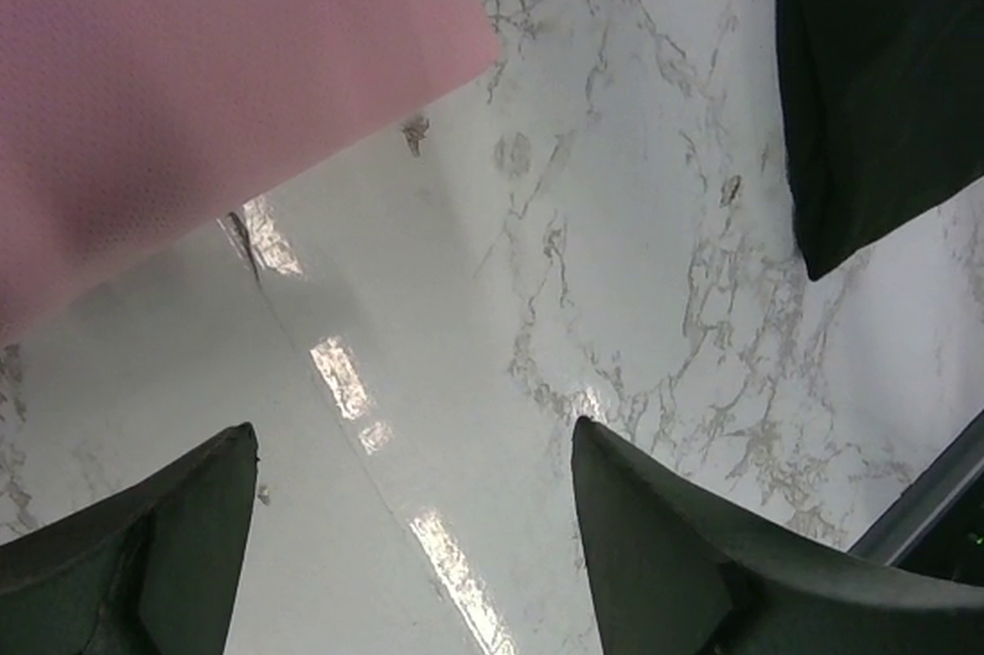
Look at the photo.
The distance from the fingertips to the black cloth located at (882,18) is 22 centimeters.
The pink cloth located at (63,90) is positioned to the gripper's left.
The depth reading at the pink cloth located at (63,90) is 11 centimeters.
